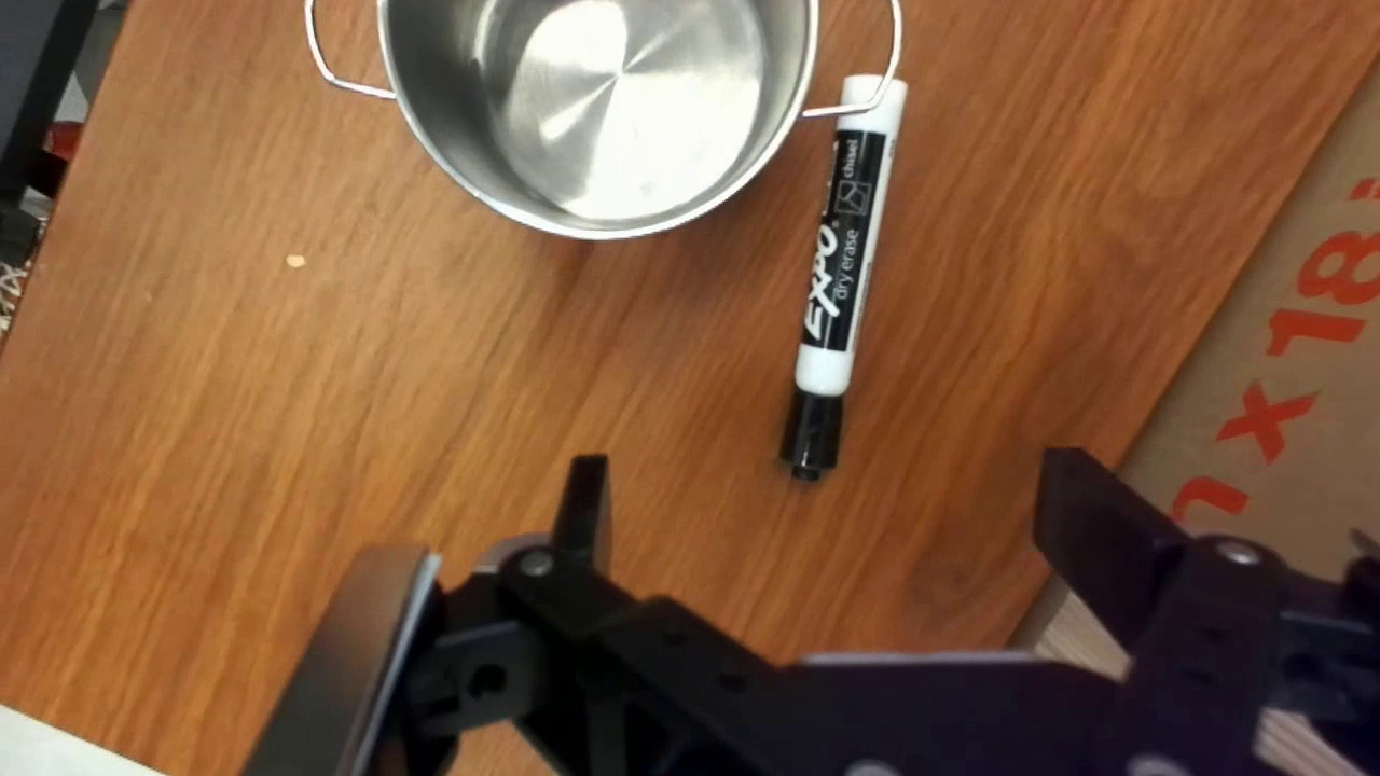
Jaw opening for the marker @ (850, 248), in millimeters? I'd estimate 17 mm.
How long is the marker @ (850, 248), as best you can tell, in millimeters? Best guess, 120 mm.
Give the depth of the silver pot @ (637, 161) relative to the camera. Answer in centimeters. The camera is 23.5 cm from the silver pot @ (637, 161).
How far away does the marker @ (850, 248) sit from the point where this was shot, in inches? Somewhere near 9.0 in.
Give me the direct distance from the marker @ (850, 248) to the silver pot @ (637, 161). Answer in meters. About 0.068 m, straight-line.
